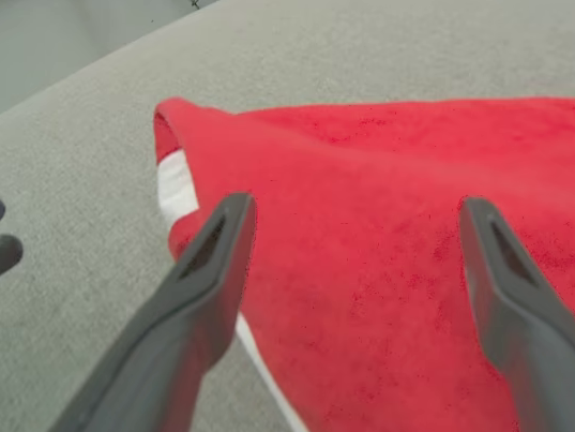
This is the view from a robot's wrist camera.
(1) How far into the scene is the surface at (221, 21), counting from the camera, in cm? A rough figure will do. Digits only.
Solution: 45
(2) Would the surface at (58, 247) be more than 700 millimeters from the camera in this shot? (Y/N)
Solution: N
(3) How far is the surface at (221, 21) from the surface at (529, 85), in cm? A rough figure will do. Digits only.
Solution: 29
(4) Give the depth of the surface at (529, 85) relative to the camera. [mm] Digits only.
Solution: 253
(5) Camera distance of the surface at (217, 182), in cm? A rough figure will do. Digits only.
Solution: 16
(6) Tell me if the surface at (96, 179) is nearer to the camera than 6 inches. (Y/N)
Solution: N
